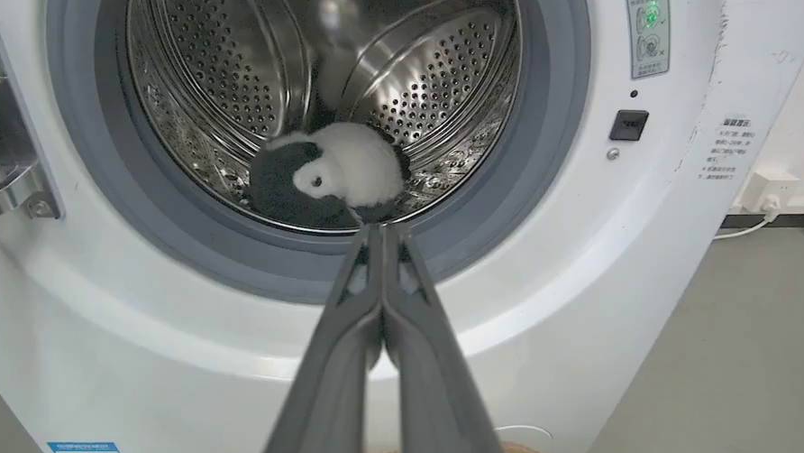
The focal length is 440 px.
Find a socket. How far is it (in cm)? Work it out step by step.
Position in the image: (772, 180)
Opposite edges: (760, 212), (778, 170)
Span in pixels = √((778 − 760)² + (212 − 170)²) = 46 px
Real span ≈ 10.2 cm
Distance = focal length × real span ÷ span in pixels = 440 × 10.2 ÷ 46 = 97.6 cm
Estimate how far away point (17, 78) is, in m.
0.260
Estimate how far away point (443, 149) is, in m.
0.700
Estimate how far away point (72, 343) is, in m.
0.356
